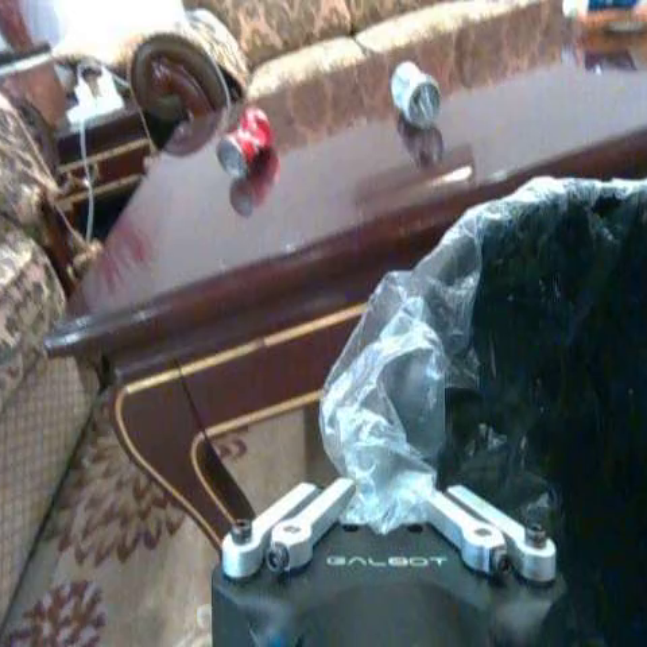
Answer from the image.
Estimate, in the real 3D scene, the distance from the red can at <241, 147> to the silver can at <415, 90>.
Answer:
282 millimetres.
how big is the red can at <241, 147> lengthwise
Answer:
121 millimetres.
